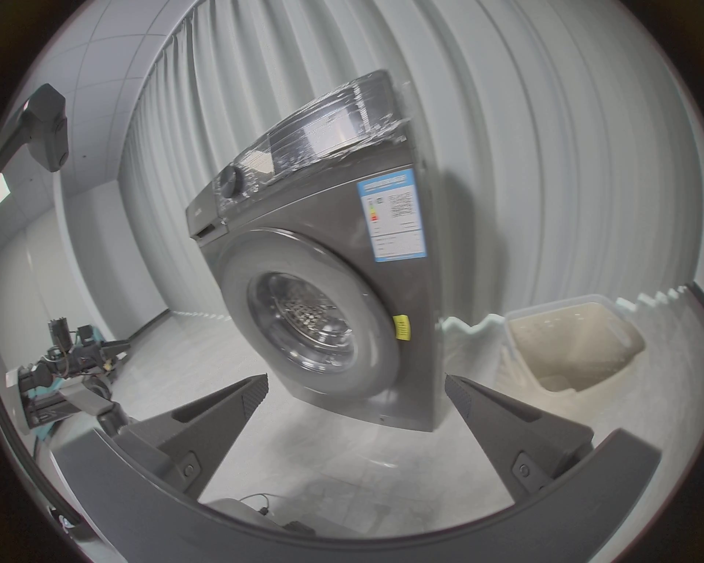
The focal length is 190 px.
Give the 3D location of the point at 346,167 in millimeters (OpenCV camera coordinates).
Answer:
(-8, -139, 213)

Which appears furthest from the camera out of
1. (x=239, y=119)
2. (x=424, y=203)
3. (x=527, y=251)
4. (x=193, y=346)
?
(x=193, y=346)

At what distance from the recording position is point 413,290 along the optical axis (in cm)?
26.6

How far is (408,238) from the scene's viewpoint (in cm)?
23.1

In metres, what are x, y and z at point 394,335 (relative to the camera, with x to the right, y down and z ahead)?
(0.074, 0.097, 0.325)

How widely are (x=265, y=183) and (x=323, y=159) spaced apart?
110mm

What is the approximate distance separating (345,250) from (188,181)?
1.600 metres

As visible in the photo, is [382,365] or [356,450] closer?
[382,365]

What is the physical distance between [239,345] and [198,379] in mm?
393

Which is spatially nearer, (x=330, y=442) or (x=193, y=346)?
(x=330, y=442)

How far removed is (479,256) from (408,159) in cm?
66.3

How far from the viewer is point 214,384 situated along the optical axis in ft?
3.040

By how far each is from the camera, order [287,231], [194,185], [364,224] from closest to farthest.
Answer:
[364,224]
[287,231]
[194,185]

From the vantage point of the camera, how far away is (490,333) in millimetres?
761

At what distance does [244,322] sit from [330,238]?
0.394 meters

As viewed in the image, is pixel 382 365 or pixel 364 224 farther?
pixel 382 365

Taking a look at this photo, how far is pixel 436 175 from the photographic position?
62.1cm

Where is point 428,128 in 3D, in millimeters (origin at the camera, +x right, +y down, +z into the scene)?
(274, -550, 547)

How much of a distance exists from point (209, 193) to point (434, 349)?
21.85 inches

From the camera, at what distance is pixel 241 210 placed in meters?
0.311

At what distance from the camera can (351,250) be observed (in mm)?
274

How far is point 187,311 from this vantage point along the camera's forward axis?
7.311ft

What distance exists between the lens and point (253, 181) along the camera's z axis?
26.7 cm
